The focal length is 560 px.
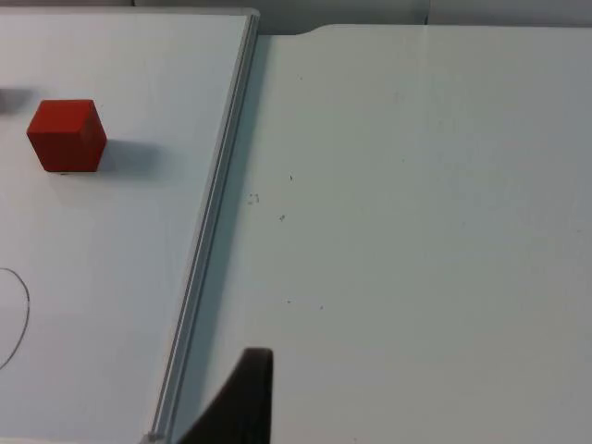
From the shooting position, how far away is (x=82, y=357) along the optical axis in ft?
1.385

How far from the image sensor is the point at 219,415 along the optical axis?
0.086 meters

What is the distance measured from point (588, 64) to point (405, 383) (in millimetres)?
470

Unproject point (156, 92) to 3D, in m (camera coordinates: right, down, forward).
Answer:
(-0.155, -0.164, 0.636)

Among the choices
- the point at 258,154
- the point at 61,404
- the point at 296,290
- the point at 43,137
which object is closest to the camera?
the point at 61,404

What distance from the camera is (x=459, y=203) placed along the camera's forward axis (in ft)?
1.703

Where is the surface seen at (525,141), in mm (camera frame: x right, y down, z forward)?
(232, -98, 571)

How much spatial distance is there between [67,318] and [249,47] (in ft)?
1.332

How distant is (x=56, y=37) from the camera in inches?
28.36

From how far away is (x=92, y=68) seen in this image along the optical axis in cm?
67.1

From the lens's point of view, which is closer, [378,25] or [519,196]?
[519,196]

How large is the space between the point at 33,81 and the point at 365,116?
384 millimetres

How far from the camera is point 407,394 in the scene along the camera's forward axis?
400mm

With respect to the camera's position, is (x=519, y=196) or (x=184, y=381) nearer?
(x=184, y=381)

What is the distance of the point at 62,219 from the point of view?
514 millimetres

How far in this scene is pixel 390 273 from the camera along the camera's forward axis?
18.49 inches

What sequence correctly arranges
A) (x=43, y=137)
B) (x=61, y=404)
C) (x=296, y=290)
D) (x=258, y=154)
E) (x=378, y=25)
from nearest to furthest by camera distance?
(x=61, y=404) → (x=296, y=290) → (x=43, y=137) → (x=258, y=154) → (x=378, y=25)

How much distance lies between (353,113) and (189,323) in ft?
0.998

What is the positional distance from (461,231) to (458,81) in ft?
0.747

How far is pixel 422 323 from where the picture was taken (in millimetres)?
437

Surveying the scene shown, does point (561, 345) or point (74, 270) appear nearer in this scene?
point (561, 345)

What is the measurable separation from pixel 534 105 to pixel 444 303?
0.938ft

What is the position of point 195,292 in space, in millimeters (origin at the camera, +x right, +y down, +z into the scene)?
(-81, 44, 457)
